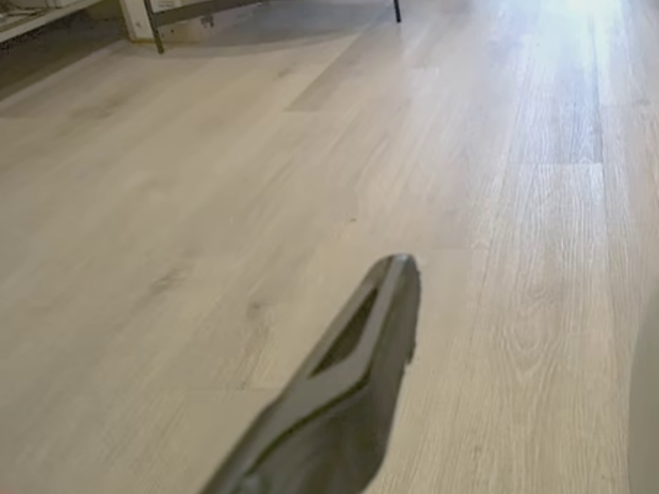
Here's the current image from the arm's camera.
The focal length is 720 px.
Operator: Need to know if the spot at pixel [146, 486] is further from the camera than the spot at pixel [221, 281].
Robot: No.
Operator: I'm wondering how far the spot at pixel [221, 281] is from the spot at pixel [250, 41].
Robot: 1.344 m.
Operator: Compute the depth of the spot at pixel [227, 273] in camera coordinates.
Robot: 1.191 m.
Operator: Compare the depth of the spot at pixel [250, 41] and the spot at pixel [448, 246]; which is closer to the camera?
Robot: The spot at pixel [448, 246].
